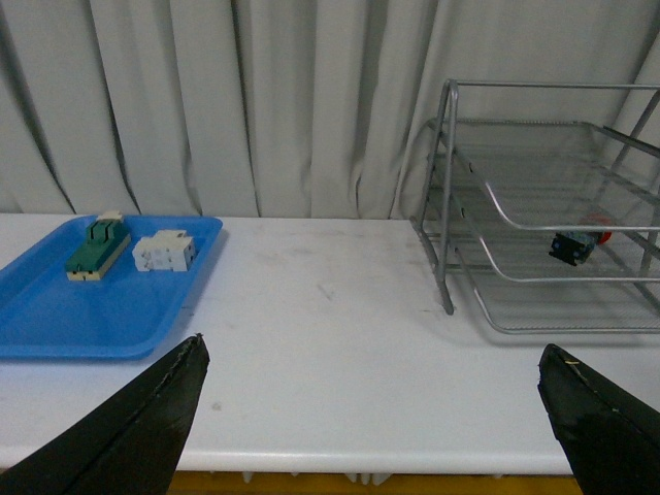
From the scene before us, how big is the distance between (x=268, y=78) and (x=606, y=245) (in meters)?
0.58

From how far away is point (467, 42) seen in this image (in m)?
0.58

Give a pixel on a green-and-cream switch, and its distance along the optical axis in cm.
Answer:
(98,249), 59.0 cm

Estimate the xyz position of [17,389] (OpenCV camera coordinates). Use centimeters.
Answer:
(-31.8, 13.7, 41.4)

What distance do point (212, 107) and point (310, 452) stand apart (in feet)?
1.66

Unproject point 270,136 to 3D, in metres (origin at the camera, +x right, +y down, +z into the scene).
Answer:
(-0.095, -0.187, 0.657)

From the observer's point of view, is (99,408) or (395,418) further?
(395,418)

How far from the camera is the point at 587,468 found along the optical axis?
82mm

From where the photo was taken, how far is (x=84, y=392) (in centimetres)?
41.1

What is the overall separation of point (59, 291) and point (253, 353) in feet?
0.99

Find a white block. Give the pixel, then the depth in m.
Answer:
[163, 253], 0.582 m

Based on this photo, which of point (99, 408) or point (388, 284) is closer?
point (99, 408)

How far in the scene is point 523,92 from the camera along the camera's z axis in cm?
61.2

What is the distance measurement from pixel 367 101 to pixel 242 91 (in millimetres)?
193

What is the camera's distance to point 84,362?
1.461 feet

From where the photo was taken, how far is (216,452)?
1.166 feet

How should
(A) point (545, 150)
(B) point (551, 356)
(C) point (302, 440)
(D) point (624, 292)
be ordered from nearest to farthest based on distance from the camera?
1. (B) point (551, 356)
2. (C) point (302, 440)
3. (D) point (624, 292)
4. (A) point (545, 150)

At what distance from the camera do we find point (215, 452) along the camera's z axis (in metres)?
0.35

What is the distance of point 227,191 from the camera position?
0.72 m
